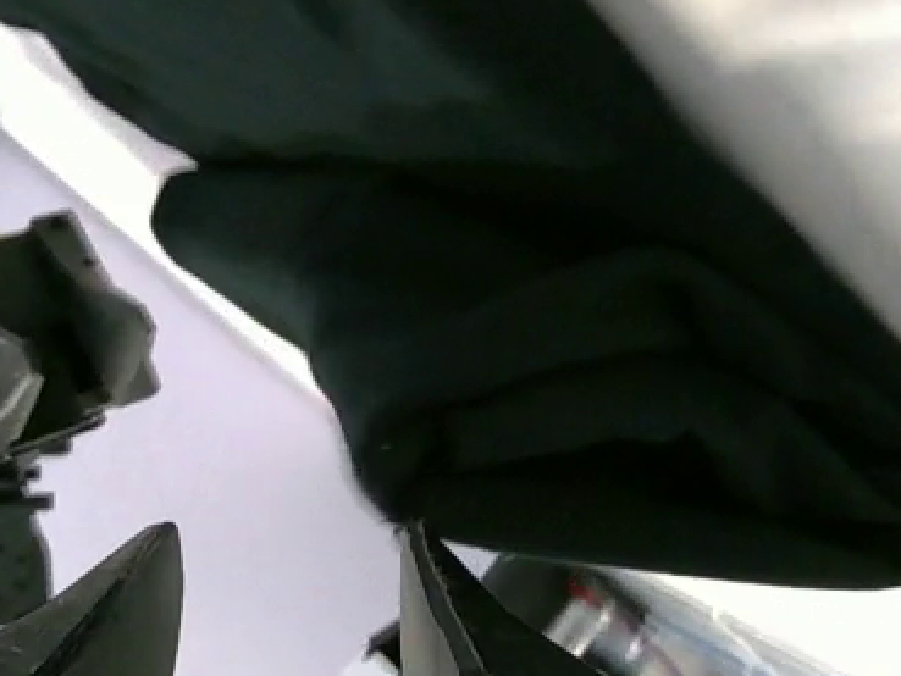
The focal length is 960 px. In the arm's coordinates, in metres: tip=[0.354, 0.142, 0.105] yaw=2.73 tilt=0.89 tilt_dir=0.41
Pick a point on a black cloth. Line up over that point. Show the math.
Black cloth: pixel (582, 355)
Spot straight below the gripper: (624, 147)
Error right in the image ≈ 0.018 m (measured parallel to the ground, though from here the point appears left of the landing spot)
Error up in the image ≈ -0.022 m
Image right, in the arm's axes = (cos(yaw), sin(yaw)) = (cos(2.73), sin(2.73)) = (-0.916, 0.400)
Image up, in the arm's axes = (-sin(yaw), cos(yaw)) = (-0.400, -0.916)
Move = error right × image right + error up × image up = 0.018 × (-0.916, 0.400) + (-0.022) × (-0.400, -0.916) = (-0.008, 0.027) m
Goal = tip + move = (0.354, 0.142) + (-0.008, 0.027) = (0.346, 0.169) m
Length of the move = √((-0.008)² + 0.027²) = 0.028 m
Lined up before the move (within 0.02 m)? 0.028 ≥ 0.02, so no
